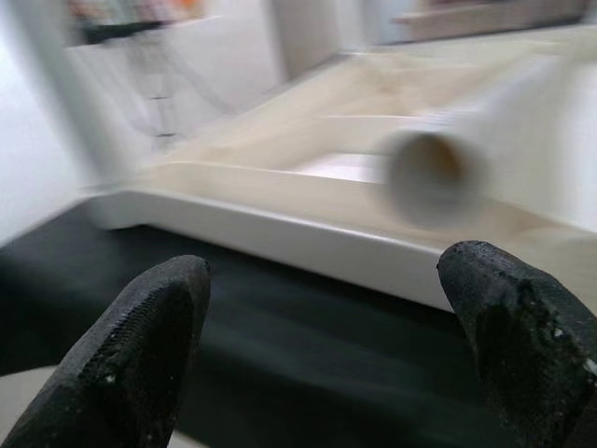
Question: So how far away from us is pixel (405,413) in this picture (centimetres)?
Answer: About 15.2 cm.

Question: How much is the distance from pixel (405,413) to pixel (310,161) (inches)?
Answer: About 9.2 in.

